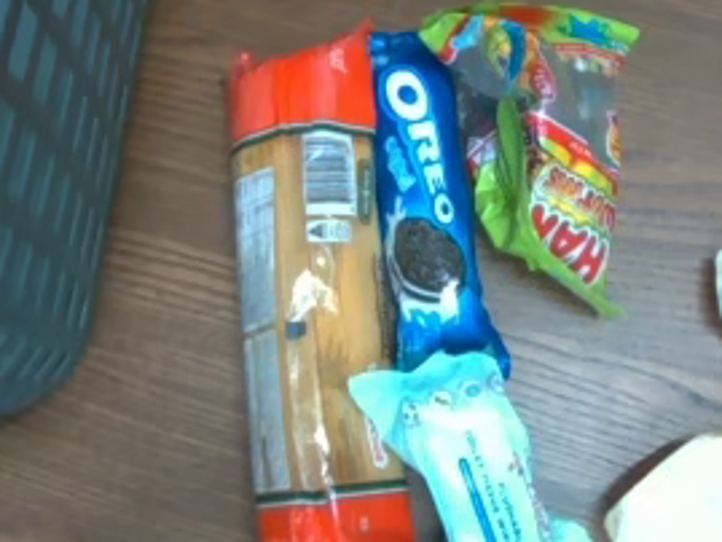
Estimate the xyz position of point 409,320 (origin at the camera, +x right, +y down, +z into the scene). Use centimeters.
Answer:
(2.5, 2.5, 43.6)

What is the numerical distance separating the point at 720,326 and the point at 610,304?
0.064m

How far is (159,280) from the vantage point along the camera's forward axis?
478 millimetres

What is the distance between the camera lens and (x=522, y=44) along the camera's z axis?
1.414 feet

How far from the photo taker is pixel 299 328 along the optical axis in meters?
0.416

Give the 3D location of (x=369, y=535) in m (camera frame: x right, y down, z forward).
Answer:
(0.004, 0.120, 0.399)

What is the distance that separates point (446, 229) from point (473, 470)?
4.75 inches

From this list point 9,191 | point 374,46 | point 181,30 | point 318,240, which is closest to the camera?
point 9,191

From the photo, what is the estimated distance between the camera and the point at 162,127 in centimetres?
50.0

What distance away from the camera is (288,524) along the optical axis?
0.399 meters

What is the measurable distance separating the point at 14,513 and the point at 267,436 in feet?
0.474

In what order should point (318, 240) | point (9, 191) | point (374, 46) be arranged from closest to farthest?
point (9, 191) → point (318, 240) → point (374, 46)

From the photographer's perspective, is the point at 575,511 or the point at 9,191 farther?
the point at 575,511

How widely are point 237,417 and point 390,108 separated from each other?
17.9 centimetres

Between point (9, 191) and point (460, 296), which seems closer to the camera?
point (9, 191)

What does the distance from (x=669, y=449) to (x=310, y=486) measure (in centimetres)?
18.9

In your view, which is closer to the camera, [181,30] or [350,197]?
[350,197]

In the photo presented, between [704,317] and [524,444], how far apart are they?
0.436 ft

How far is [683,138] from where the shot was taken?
0.484 meters

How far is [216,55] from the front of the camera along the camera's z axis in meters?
0.509

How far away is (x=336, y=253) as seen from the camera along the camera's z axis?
42.9 centimetres

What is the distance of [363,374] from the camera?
1.386 ft

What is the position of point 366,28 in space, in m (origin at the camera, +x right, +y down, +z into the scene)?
(0.003, -0.130, 0.466)
